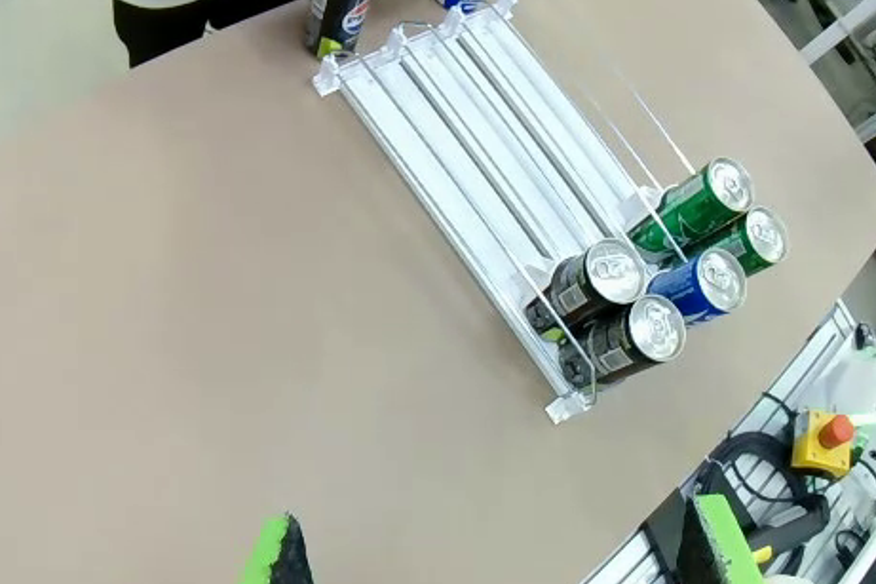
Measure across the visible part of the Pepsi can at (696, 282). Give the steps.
Physical size ≈ 4.6 cm
Opposite edges: (687, 264), (713, 317)
Size in the image = √((713 − 687)² + (317 − 264)²) = 59 px
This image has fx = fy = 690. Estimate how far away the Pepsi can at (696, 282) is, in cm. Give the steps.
Depth = focal length × physical size ÷ size in the image = 690 × 4.6 ÷ 59 = 53.8 cm
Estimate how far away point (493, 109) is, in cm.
64.9
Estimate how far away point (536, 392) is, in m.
0.593
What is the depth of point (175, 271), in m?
0.518
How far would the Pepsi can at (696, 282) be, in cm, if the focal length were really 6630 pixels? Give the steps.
Depth = focal length × physical size ÷ size in the image = 6630 × 4.6 ÷ 59 = 516.9 cm
